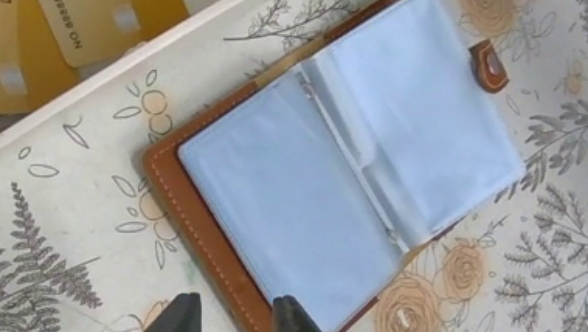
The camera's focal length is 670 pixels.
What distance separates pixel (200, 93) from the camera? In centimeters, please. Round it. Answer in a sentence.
Seen from the camera, pixel (200, 93) lies at a depth of 25 centimeters.
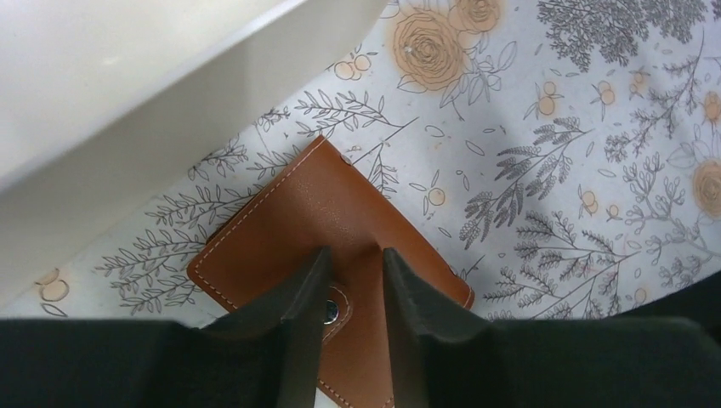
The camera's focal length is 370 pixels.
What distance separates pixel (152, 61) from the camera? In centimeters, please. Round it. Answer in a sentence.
Seen from the camera, pixel (152, 61) lies at a depth of 15 centimeters.
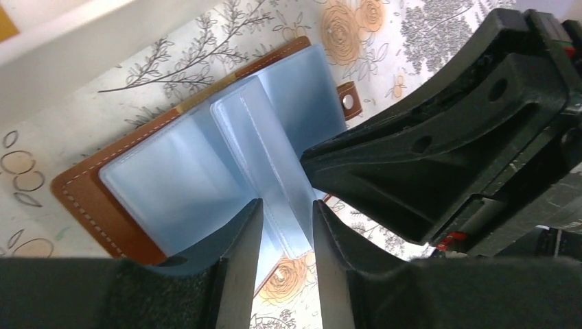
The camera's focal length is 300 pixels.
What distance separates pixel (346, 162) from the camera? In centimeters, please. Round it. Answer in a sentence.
Seen from the camera, pixel (346, 162) lies at a depth of 15 centimeters.
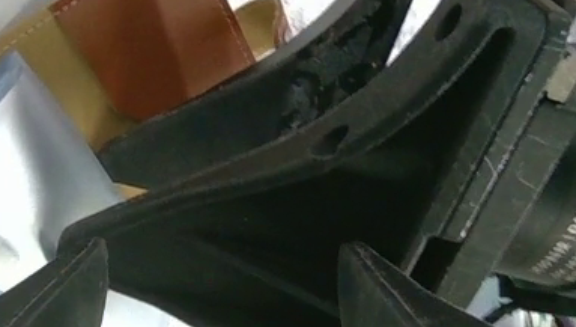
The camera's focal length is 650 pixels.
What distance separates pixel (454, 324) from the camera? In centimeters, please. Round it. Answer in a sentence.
Seen from the camera, pixel (454, 324) lies at a depth of 10 centimeters.
